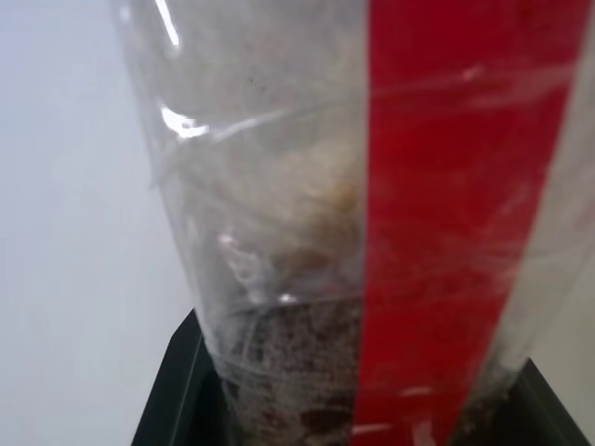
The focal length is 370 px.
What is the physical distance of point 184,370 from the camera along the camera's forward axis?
6.2cm

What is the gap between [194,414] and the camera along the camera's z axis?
5.6 cm

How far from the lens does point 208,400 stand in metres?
0.062
